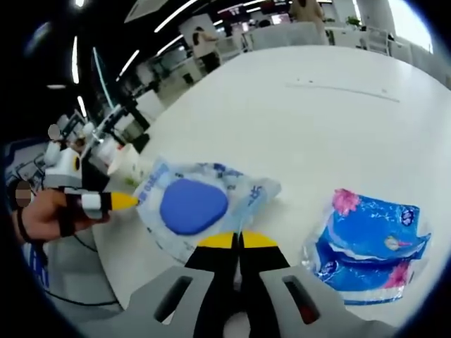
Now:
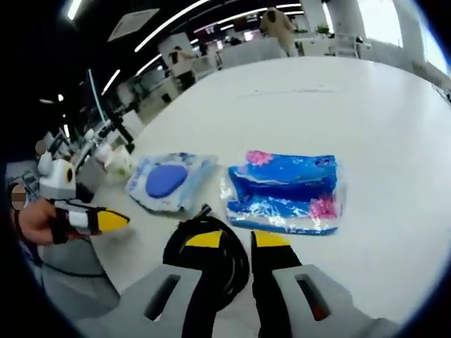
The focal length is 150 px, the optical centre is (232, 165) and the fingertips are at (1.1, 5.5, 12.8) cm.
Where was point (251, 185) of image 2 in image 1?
[344, 259]
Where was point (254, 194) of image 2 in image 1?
[337, 263]
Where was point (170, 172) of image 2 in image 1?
[199, 195]
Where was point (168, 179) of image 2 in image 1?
[196, 207]
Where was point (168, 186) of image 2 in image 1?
[197, 222]
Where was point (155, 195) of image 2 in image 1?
[175, 230]
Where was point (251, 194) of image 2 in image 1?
[334, 262]
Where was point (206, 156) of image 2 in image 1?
[259, 180]
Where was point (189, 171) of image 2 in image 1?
[230, 200]
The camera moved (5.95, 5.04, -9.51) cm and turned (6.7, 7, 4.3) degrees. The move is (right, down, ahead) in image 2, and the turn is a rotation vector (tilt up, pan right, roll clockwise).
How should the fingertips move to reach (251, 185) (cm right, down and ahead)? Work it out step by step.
In image 1: (344, 259)
Lens distortion: too large to triangulate
Estimated depth: about 17.0 cm
Right of the camera = (x - centre x) * depth / focal length = (251 - 232) * 17.0 / 150 = 2.2 cm
Down from the camera = (y - centre y) * depth / focal length = (185 - 165) * 17.0 / 150 = 2.3 cm
Offset = (right, down, depth) - fingertips = (2.2, 2.3, 17.0) - (1.1, 5.5, 12.8) = (1.1, -3.2, 4.2) cm
Between the fingers? no
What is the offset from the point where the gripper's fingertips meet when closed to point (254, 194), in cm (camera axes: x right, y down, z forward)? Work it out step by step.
In image 1: (337, 263)
Lens distortion: too large to triangulate
Estimated depth: about 17.4 cm
Right of the camera = (x - centre x) * depth / focal length = (254 - 232) * 17.4 / 150 = 2.6 cm
Down from the camera = (y - centre y) * depth / focal length = (194 - 165) * 17.4 / 150 = 3.4 cm
Offset = (right, down, depth) - fingertips = (2.6, 3.4, 17.4) - (1.1, 5.5, 12.8) = (1.5, -2.1, 4.6) cm
Between the fingers? no
